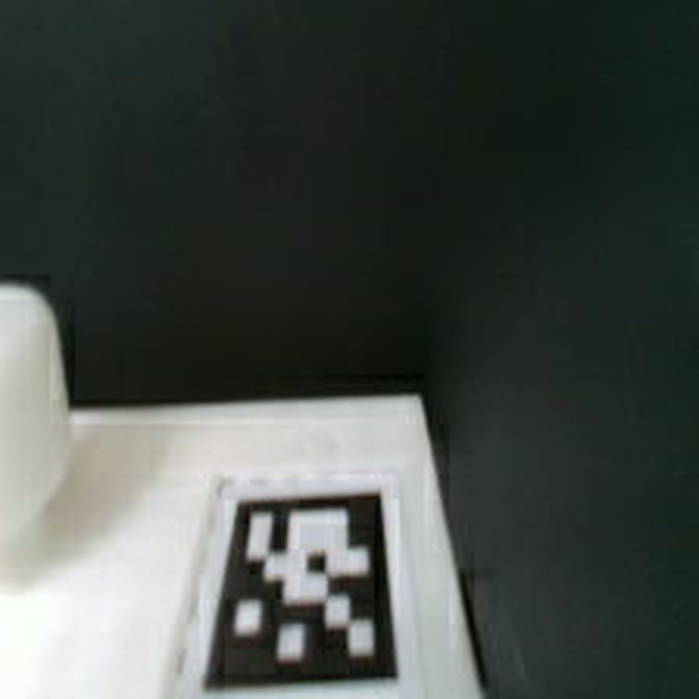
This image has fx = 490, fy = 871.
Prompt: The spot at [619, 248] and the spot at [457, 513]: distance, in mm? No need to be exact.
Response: approx. 42mm

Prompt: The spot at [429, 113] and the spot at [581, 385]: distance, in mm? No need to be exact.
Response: approx. 43mm

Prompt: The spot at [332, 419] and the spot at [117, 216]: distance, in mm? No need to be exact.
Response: approx. 43mm

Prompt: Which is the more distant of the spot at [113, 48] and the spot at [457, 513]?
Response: the spot at [457, 513]

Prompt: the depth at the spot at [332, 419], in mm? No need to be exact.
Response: approx. 91mm

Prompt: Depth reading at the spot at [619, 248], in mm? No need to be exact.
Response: approx. 91mm

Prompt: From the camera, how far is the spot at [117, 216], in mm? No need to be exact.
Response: approx. 86mm

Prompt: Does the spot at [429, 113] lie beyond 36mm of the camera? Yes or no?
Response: yes

